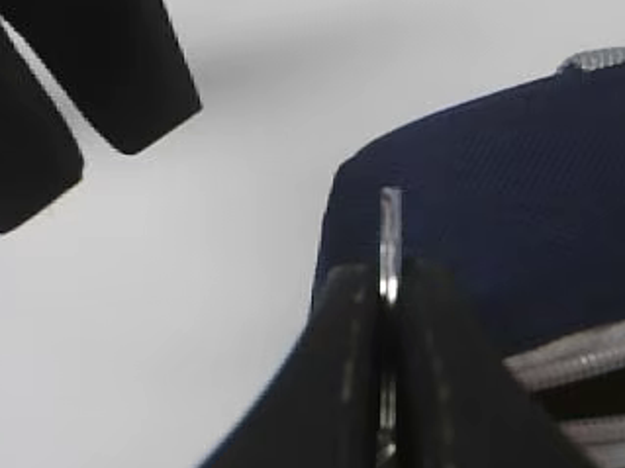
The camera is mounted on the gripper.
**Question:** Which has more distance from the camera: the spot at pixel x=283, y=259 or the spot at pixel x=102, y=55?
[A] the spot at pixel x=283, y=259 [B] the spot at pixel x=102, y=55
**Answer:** A

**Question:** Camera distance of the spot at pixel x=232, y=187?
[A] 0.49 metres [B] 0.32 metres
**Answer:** A

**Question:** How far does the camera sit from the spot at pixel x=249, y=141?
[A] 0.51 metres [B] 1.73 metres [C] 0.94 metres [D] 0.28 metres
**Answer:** A

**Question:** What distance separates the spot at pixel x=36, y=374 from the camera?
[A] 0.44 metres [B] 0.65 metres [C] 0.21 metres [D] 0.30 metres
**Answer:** A

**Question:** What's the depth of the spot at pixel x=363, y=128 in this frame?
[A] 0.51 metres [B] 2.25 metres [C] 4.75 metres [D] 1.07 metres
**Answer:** A

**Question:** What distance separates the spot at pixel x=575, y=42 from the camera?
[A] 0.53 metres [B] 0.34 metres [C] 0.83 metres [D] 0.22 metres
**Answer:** A

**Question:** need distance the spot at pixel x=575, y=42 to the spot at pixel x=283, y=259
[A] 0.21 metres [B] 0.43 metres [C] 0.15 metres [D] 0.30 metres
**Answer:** A

